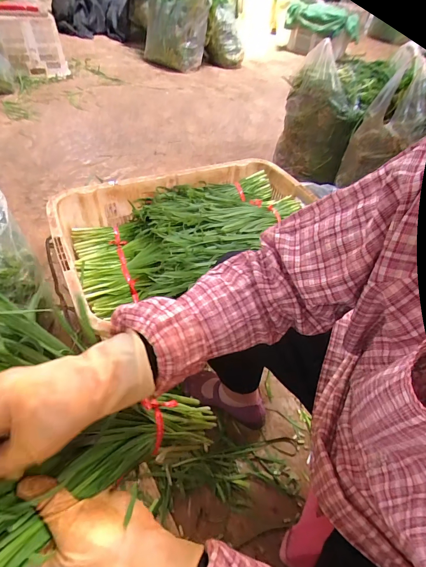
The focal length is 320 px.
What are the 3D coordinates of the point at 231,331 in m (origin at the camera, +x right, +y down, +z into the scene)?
(0.020, 0.050, 0.338)

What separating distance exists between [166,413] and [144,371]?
158 mm

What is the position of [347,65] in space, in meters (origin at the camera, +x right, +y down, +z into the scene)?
(0.520, -0.846, 1.245)

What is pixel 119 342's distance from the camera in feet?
1.023

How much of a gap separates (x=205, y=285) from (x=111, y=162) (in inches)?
57.27

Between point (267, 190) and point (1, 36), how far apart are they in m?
2.092

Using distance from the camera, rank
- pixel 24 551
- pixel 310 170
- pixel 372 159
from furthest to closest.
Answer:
pixel 310 170 → pixel 372 159 → pixel 24 551

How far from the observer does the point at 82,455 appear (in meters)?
0.316

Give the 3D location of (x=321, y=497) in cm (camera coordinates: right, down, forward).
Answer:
(12.6, 24.8, 37.2)

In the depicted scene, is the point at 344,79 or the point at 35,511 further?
the point at 344,79

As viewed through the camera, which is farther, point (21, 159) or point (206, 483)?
point (21, 159)

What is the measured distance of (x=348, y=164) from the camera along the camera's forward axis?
1.170m

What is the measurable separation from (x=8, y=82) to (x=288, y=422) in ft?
7.670

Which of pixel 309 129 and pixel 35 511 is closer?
pixel 35 511

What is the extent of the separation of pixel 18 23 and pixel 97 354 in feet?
8.388

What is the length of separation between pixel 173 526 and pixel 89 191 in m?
0.790

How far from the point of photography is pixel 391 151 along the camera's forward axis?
40.03 inches

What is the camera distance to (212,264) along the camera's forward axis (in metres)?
0.693

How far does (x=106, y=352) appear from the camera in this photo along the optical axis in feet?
0.985

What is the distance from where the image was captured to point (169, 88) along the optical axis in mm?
2225

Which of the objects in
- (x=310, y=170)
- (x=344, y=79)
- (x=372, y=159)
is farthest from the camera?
(x=310, y=170)

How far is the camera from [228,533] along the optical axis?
68.7 cm

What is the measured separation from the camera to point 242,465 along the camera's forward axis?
2.438ft
